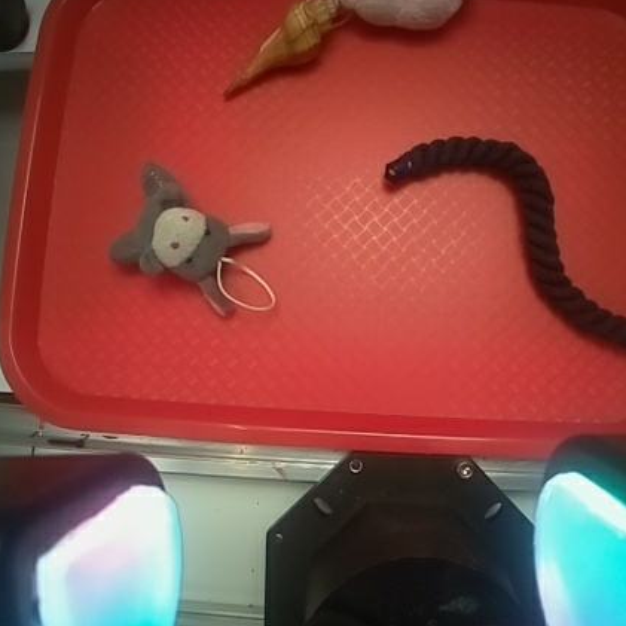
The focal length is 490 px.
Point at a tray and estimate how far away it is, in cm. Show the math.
Pixel: (353, 405)
Endpoints: (345, 448), (367, 30)
Size in pixels = sqrt((367 - 345)**2 + (448 - 30)**2) = 419 px
Real size ~ 25.4 cm
Depth = focal length * real size / size in pixels = 490 * 25.4 / 419 = 29.7 cm
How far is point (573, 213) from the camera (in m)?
0.292
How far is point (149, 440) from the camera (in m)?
0.286
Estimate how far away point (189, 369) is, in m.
0.289
